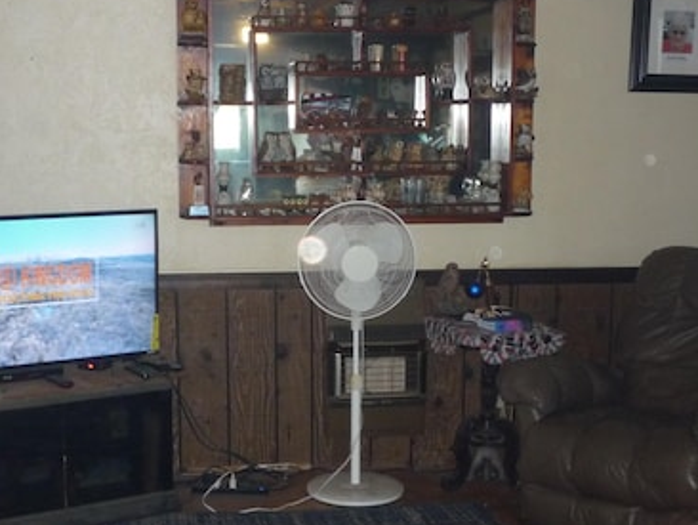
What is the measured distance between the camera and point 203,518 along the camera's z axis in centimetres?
449

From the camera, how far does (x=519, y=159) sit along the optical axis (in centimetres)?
514

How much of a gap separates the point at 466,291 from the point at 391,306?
2.06ft

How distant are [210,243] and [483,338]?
4.02 feet

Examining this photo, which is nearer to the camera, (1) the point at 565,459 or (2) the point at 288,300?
(1) the point at 565,459

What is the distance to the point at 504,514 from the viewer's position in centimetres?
459

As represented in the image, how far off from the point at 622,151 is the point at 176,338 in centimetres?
211

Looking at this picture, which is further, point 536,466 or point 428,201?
point 428,201

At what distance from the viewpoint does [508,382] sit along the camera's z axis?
14.3 feet

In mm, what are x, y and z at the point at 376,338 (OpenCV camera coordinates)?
(114, 317, 4918)

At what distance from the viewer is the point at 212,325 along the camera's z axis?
497 centimetres

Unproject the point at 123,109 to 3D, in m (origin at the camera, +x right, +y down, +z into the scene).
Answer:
(-0.93, -0.63, 4.86)

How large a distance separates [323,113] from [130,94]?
2.61ft

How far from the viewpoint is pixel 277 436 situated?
507 centimetres

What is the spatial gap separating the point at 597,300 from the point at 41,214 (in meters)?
2.44

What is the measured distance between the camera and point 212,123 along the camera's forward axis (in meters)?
4.89

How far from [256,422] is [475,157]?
1484mm

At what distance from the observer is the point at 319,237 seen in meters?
4.44

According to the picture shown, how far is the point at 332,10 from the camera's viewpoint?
4.97 metres

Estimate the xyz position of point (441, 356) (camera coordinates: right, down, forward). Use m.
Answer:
(0.40, 0.41, 5.18)
